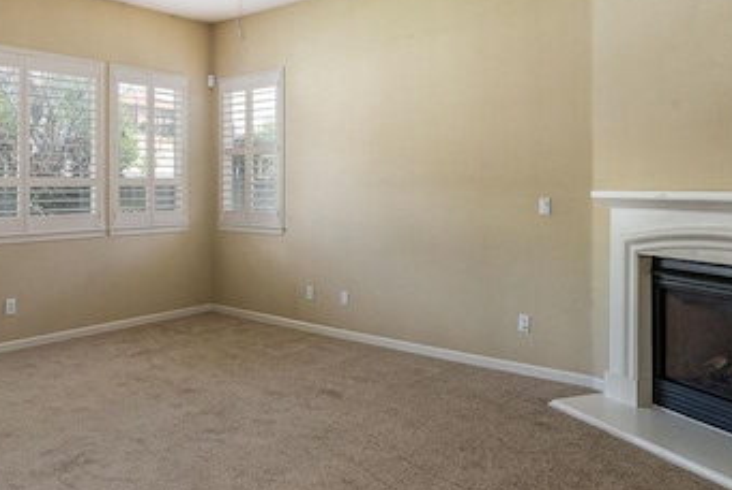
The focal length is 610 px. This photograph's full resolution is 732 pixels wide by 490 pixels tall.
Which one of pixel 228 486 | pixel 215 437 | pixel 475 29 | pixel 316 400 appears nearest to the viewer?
pixel 228 486

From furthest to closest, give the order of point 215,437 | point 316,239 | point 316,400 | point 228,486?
point 316,239 → point 316,400 → point 215,437 → point 228,486

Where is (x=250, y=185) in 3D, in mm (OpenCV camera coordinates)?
(-1219, -614, 6224)

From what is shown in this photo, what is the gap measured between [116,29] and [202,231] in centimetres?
223

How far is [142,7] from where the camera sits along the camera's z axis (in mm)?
5630

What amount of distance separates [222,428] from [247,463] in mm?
465

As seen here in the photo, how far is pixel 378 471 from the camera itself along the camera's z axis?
306cm

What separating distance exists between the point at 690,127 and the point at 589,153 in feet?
2.32

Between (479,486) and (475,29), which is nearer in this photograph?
(479,486)

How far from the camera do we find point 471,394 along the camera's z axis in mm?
4261

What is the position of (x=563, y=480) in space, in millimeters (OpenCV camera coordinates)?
(882, 1074, 3084)

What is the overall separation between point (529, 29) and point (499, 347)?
2333mm

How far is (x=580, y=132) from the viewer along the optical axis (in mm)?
4385

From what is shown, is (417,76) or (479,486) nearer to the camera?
(479,486)

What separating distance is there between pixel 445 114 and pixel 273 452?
2952 millimetres

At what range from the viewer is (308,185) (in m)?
5.82

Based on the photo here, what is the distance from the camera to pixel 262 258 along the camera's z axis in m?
6.20

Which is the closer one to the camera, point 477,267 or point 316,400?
point 316,400

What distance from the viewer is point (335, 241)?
224 inches

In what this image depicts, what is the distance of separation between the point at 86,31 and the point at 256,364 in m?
3.35

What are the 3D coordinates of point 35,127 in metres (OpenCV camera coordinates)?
(-2.83, -1.00, 4.85)

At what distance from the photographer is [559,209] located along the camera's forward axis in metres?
4.51

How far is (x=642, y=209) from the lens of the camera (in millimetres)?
3885
